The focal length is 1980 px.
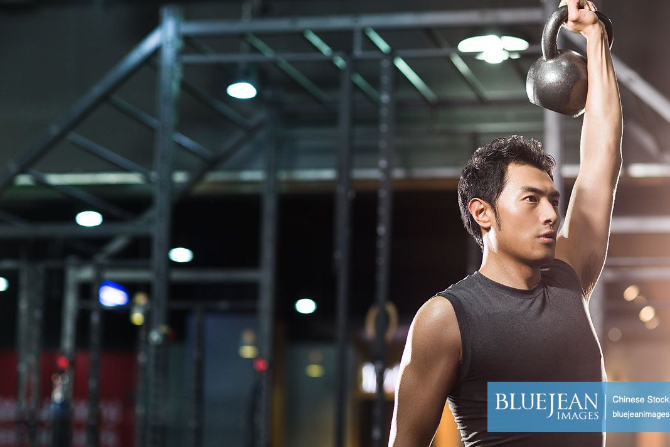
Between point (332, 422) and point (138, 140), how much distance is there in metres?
5.46

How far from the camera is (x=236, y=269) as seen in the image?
20.4m

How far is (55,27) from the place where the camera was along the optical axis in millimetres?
16912

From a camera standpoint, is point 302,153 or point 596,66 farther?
point 302,153

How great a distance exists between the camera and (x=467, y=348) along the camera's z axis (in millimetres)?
3684

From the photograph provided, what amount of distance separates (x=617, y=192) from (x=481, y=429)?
12.1 meters

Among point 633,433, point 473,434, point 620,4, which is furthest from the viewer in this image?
point 633,433

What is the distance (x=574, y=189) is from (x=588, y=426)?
55cm

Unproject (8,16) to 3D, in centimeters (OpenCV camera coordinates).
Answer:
(-281, -178, 1712)

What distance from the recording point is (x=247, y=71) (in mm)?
14656

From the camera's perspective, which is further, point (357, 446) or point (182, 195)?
point (357, 446)

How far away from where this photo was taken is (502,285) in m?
3.82

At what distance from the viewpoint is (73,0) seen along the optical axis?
16.8 m

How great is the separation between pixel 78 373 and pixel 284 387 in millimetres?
2260

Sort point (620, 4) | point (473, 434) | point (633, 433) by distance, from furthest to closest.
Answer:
point (633, 433)
point (620, 4)
point (473, 434)

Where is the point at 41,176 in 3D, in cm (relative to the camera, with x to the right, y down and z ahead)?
(-208, -33, 1403)

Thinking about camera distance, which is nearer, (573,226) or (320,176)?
(573,226)

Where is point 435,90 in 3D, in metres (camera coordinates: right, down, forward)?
(0.76, -1.01, 15.10)

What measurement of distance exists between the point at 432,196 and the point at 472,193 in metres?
12.9

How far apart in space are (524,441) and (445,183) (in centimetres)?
1227

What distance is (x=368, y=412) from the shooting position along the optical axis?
22.5 m

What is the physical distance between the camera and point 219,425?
19.4 m

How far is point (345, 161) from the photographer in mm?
10315
